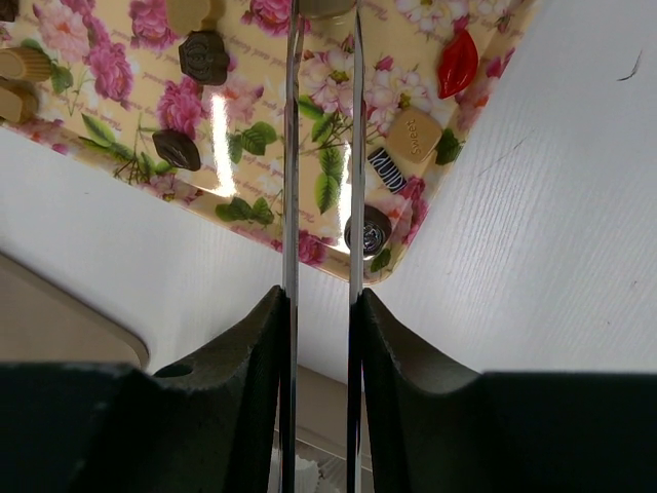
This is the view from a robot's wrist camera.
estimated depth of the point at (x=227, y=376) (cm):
6.7
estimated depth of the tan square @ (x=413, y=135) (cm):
21.3
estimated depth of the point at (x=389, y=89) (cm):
21.5
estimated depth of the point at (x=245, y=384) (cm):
6.7
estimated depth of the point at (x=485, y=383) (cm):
3.3
